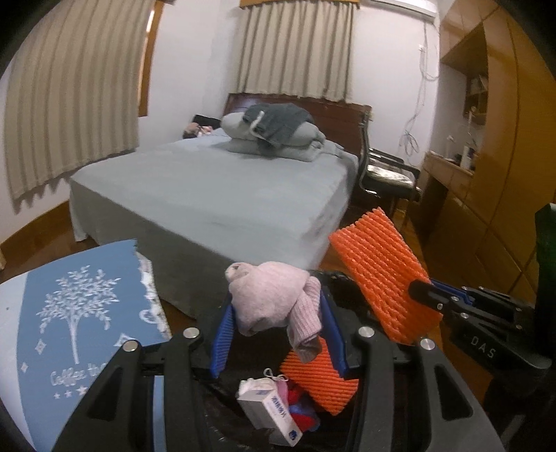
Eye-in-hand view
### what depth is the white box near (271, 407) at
About 222 millimetres.

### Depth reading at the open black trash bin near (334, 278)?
About 355 millimetres.

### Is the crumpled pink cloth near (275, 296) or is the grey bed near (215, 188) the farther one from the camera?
The grey bed.

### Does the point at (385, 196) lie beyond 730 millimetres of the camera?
Yes.

